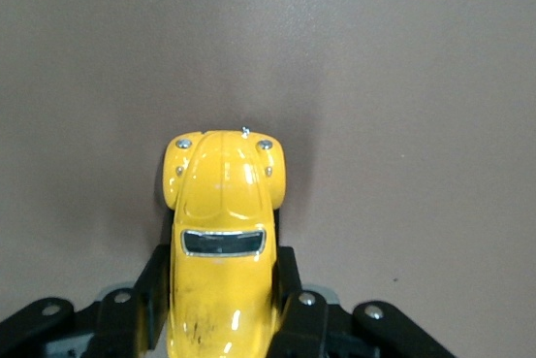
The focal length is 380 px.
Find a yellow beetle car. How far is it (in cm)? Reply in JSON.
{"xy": [221, 236], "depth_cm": 12.4}
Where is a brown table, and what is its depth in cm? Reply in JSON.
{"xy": [404, 42], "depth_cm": 16.2}
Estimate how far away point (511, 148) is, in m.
0.171
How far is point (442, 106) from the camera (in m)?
0.166
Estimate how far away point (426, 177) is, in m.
0.167
